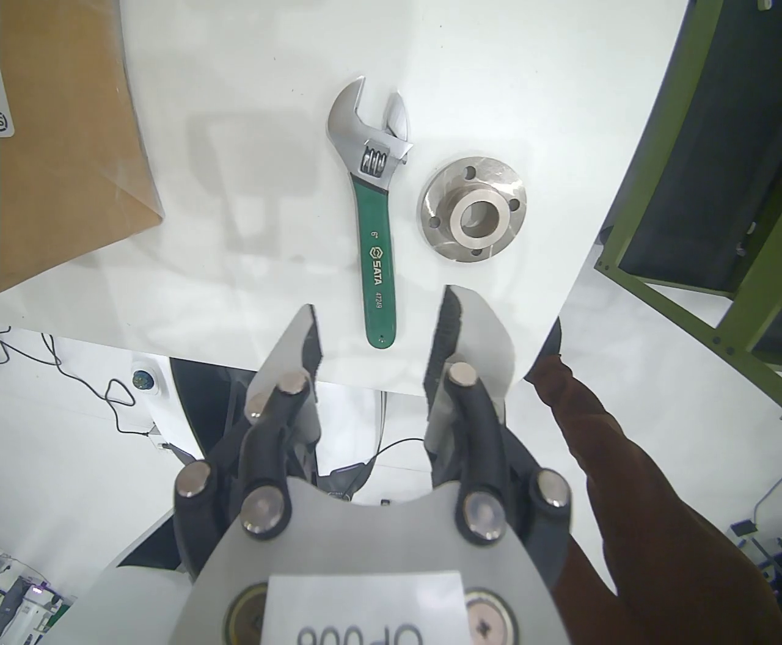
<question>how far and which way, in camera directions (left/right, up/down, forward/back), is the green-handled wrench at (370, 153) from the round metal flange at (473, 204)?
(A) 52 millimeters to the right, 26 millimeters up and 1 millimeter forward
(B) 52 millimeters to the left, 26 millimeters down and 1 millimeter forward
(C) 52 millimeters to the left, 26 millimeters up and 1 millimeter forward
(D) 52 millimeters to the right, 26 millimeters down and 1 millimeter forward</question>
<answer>C</answer>
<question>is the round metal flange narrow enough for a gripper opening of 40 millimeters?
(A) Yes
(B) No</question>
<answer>B</answer>
